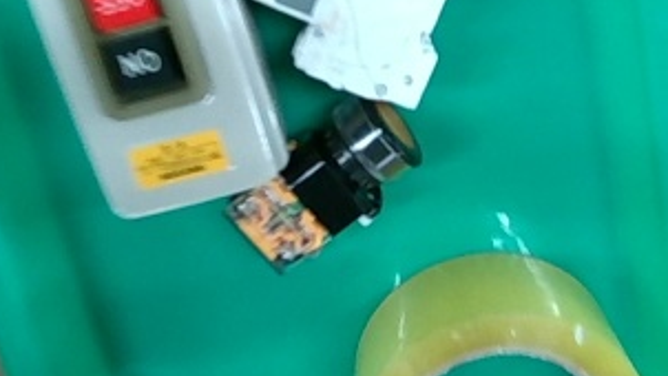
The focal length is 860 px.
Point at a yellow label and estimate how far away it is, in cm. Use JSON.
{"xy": [195, 155], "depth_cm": 27.2}
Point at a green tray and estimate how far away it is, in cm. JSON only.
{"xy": [175, 361], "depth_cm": 34.8}
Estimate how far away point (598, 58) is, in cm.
31.6
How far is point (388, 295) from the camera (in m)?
0.343
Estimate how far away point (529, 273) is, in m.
0.328
